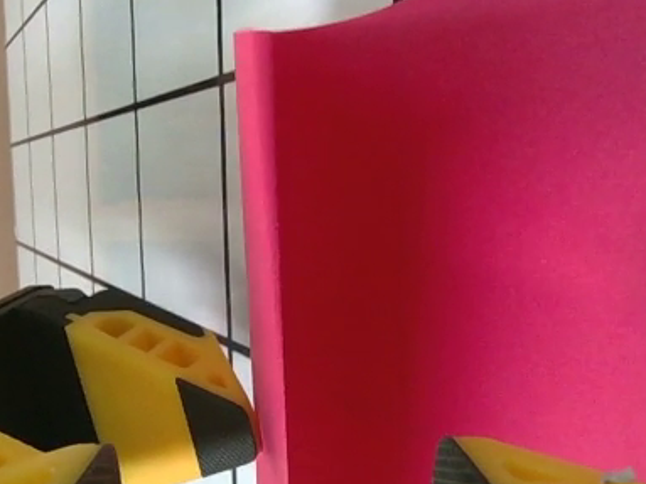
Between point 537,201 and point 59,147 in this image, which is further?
point 59,147

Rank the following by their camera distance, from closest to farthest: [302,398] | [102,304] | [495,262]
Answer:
[495,262] → [302,398] → [102,304]

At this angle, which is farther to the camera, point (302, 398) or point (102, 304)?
point (102, 304)

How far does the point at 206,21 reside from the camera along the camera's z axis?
251 mm

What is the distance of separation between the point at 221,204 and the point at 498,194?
0.438 feet

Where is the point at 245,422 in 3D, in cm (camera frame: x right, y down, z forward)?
(-1.9, 4.4, 16.3)

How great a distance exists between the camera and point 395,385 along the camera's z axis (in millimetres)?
165

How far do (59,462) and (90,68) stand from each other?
1.164ft

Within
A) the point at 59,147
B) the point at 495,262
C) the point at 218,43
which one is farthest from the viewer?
the point at 59,147

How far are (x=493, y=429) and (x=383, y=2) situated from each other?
4.08 inches

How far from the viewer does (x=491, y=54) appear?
5.48 inches

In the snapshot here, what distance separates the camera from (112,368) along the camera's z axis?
0.580 feet

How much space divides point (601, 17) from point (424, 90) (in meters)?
0.04

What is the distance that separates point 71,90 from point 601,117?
1.281 ft

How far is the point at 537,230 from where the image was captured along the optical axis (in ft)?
0.44

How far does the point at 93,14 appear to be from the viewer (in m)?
0.38

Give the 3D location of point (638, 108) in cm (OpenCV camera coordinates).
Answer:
(5.2, -2.2, 11.5)

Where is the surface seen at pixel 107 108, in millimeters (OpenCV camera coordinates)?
(-122, -75, 366)

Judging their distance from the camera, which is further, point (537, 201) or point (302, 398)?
point (302, 398)

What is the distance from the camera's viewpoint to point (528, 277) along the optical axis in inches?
5.37

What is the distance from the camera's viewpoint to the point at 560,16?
0.412ft

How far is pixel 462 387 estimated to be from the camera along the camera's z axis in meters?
0.15

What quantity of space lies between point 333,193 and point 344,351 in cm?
4.0
